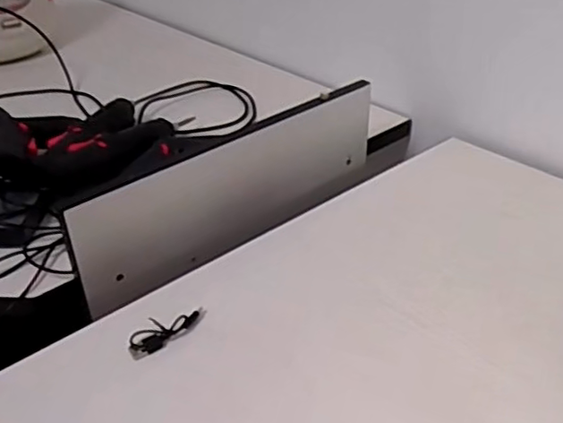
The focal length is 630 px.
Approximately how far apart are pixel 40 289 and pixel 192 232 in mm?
160

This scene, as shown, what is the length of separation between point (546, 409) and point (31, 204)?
0.52 m

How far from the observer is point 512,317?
514mm

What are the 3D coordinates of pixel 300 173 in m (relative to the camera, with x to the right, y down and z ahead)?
(0.022, -0.044, 0.736)

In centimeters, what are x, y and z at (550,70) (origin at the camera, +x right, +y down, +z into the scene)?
(32.0, -16.8, 76.5)

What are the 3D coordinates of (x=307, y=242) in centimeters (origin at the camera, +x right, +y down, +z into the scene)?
(2.7, 3.2, 65.9)

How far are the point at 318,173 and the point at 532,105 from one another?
28.0 cm

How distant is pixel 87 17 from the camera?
1239mm

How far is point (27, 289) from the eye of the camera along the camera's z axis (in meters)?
0.59

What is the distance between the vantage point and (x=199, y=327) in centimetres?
53.5

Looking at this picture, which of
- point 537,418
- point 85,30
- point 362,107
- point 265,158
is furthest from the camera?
point 85,30

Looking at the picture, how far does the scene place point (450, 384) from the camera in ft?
1.56

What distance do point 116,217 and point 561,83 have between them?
1.760 ft

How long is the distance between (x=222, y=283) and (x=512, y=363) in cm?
25.7

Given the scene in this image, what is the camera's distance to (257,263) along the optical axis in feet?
2.01

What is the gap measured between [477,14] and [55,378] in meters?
0.68

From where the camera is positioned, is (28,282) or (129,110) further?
(129,110)

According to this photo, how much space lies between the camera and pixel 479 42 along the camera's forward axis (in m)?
0.84

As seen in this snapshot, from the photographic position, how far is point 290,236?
2.182ft

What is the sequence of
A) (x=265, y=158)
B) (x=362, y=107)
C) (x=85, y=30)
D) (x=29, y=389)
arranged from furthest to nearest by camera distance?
(x=85, y=30), (x=362, y=107), (x=265, y=158), (x=29, y=389)

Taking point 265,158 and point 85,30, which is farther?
point 85,30

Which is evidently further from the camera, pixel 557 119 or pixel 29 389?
pixel 557 119

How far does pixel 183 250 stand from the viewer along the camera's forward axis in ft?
2.17
